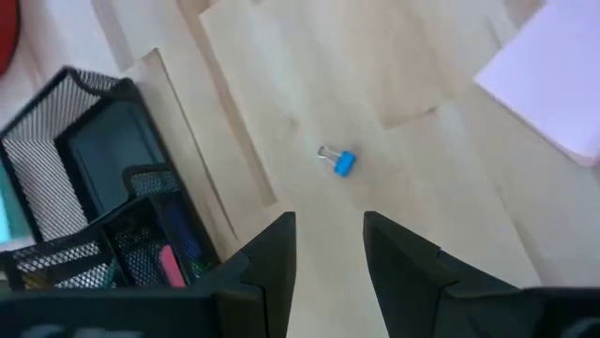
Input: What's the camera's distance to the spot at pixel (531, 87)?
Output: About 6.8 inches.
Input: Is the spot at pixel (143, 96) farther from the camera than the spot at pixel (491, 216), or is it the other way around?
Output: The spot at pixel (143, 96).
Input: i need the depth for the spot at pixel (454, 190)
Output: About 7.6 inches.
Input: How far is the spot at pixel (154, 48) from where the picture was taken?
Output: About 9.9 inches.
Input: How far off is the spot at pixel (340, 119) from whoever took this picture?
Output: About 8.4 inches.
Input: Depth estimate for the spot at pixel (319, 246), please.
Output: About 8.8 inches.
